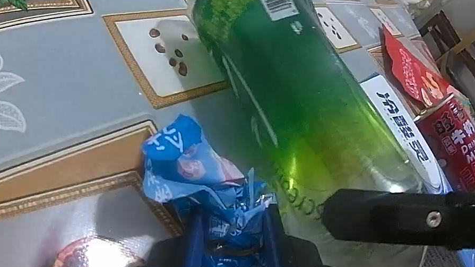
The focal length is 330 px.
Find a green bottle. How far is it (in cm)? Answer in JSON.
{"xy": [322, 136], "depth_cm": 13.0}
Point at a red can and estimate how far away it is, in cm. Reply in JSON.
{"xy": [449, 129], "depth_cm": 24.9}
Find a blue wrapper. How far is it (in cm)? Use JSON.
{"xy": [187, 174], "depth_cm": 11.0}
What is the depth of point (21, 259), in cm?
9.2
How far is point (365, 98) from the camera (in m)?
0.144
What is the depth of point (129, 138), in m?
0.143
